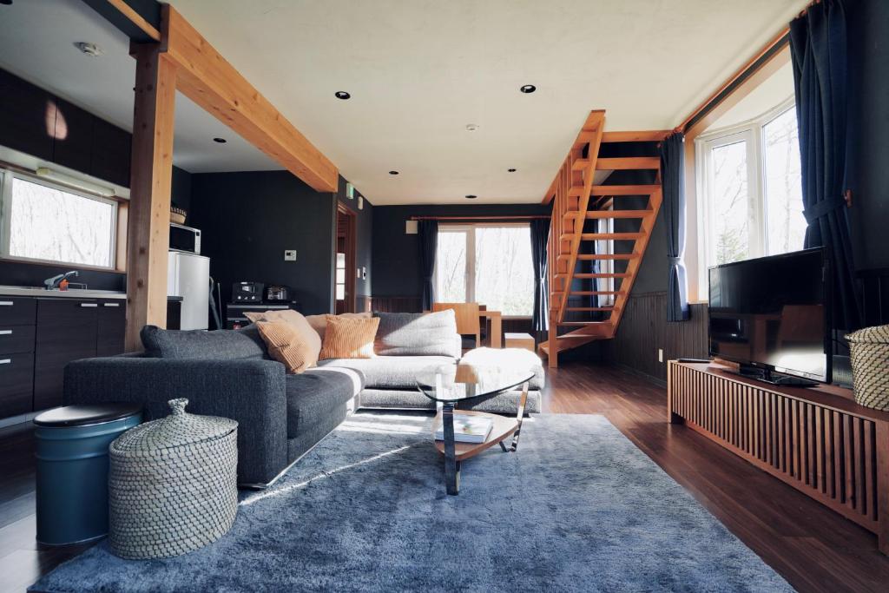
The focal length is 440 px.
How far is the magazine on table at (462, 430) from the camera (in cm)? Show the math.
Opposite edges: (438, 426), (491, 430)
Actual size: about 26.7 cm
Size in pixels = sqrt((491 - 438)^2 + (430 - 426)^2) = 53 px
Distance from the camera = focal length * actual size / size in pixels = 440 * 26.7 / 53 = 221.7 cm
